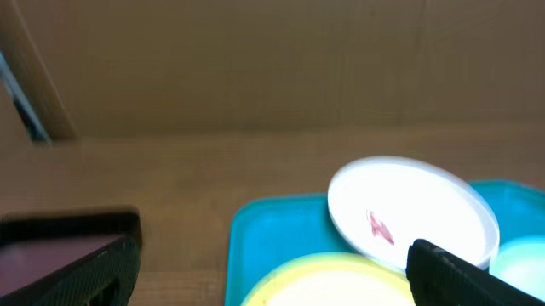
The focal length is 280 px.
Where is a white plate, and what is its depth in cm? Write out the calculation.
Pixel: (412, 212)
Opposite edges: (329, 212), (493, 212)
Span in pixels = 493 - 329 = 164 px
Real span ≈ 18.6 cm
Depth = focal length · real span / span in pixels = 280 · 18.6 / 164 = 31.8 cm
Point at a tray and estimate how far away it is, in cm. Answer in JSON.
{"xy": [272, 238], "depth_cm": 33.2}
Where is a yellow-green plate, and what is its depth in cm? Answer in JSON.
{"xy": [331, 285], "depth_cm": 26.9}
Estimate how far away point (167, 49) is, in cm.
53.3
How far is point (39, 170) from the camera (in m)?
0.51
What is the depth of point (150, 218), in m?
0.38
